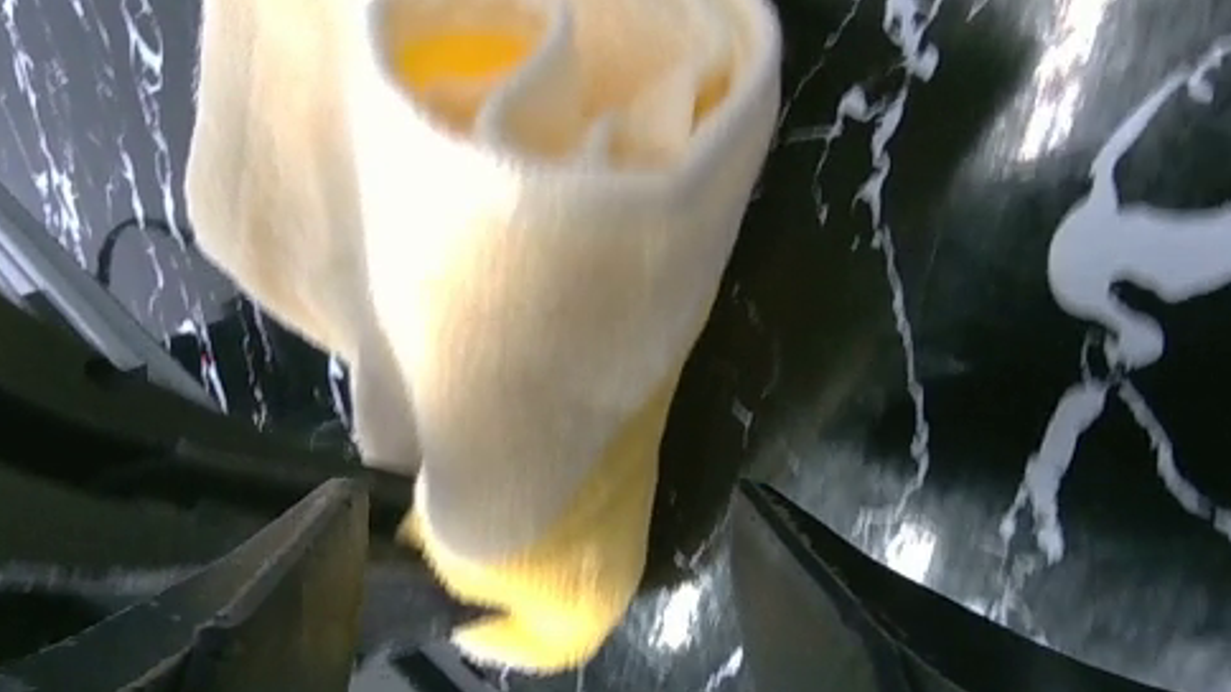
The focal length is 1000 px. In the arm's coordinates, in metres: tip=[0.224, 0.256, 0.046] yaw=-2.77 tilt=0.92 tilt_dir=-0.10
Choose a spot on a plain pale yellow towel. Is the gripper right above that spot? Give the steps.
Plain pale yellow towel: pixel (509, 87)
Going straight down, the gripper lands at: (590, 478)
Offset right in the picture ≈ -0.006 m
Offset up in the picture ≈ 0.059 m
Picture right, in the arm's axes = (cos(yaw), sin(yaw)) = (cos(-2.77), sin(-2.77)) = (-0.932, -0.363)
Picture up, in the arm's axes = (-sin(yaw), cos(yaw)) = (0.363, -0.932)
Move = offset right × picture right + offset up × picture up = -0.006 × (-0.932, -0.363) + 0.059 × (0.363, -0.932) = (0.027, -0.053) m
Target = tip + move = (0.224, 0.256) + (0.027, -0.053) = (0.251, 0.203) m
Length of the move = √(0.027² + (-0.053)²) = 0.059 m
Lined up (within 0.02 m)? 0.059 ≥ 0.02, so no
